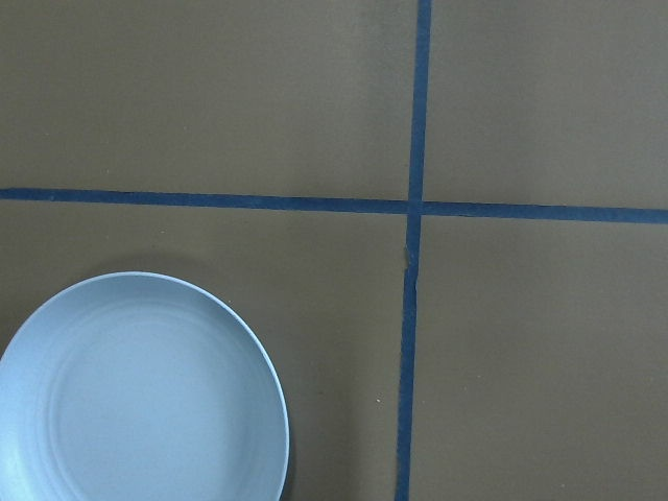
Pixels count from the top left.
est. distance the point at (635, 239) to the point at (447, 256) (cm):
13
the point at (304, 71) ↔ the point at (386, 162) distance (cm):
10
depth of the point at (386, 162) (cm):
36
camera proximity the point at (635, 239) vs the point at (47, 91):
point at (635, 239)
